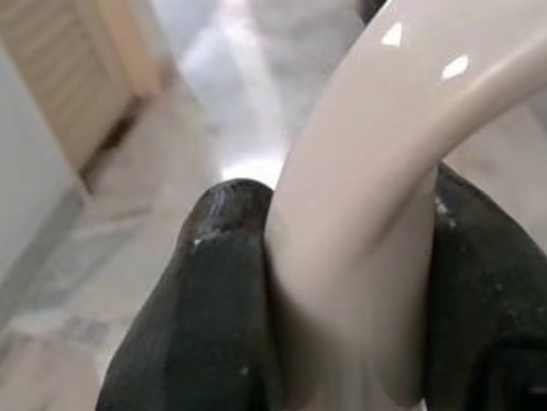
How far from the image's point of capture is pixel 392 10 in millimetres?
66

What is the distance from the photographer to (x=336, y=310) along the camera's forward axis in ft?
0.222

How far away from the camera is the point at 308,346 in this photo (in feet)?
0.236

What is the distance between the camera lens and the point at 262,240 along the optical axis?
7.3 centimetres

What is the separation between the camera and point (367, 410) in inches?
3.12

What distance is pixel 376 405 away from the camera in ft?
0.259

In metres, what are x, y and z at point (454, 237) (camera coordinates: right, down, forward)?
(0.021, 0.004, 0.073)

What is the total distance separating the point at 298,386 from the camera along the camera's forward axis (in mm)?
77

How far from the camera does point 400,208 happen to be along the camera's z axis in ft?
0.202

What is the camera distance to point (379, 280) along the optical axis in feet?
0.216

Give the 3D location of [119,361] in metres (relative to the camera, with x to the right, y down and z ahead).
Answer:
(-0.015, 0.015, 0.062)

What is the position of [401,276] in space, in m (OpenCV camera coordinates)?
(0.013, 0.007, 0.067)
